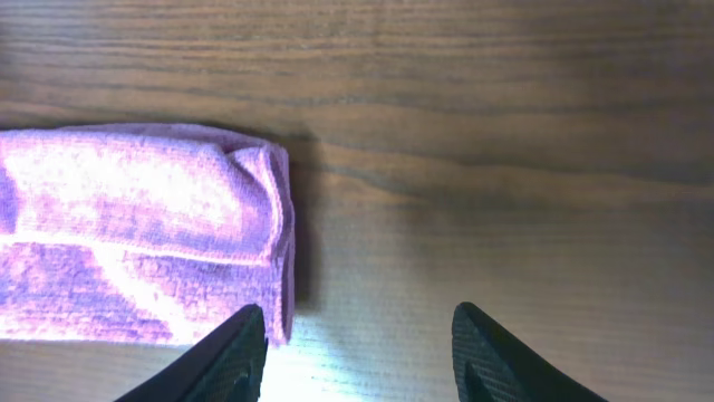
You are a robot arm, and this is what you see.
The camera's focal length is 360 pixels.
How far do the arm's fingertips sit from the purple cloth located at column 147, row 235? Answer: roughly 12 cm
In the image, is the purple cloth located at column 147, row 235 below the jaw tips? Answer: no
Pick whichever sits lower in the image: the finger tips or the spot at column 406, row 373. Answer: the spot at column 406, row 373
